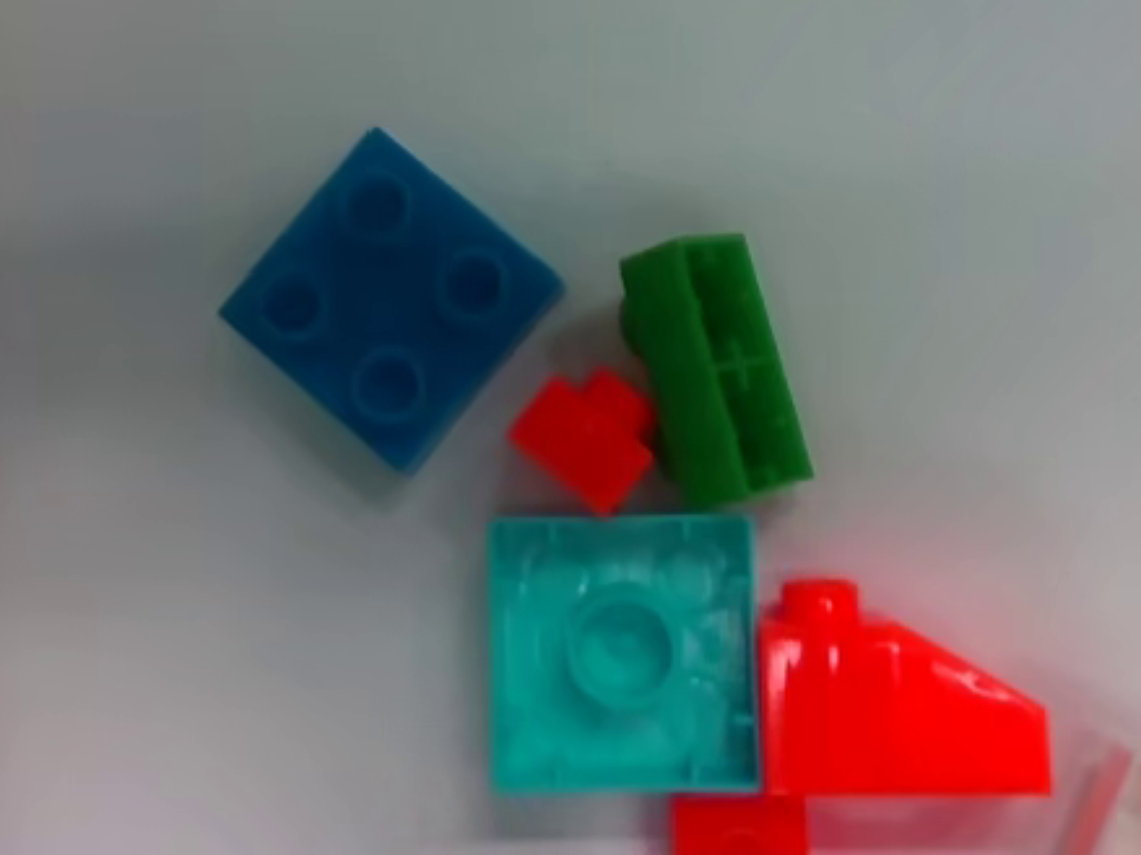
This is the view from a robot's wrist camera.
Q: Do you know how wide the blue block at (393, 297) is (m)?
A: around 0.031 m
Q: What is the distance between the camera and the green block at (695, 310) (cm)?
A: around 18.3 cm
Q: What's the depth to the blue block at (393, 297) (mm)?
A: around 191 mm
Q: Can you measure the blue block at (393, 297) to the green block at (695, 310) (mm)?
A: around 36 mm
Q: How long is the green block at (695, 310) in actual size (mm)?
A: around 30 mm
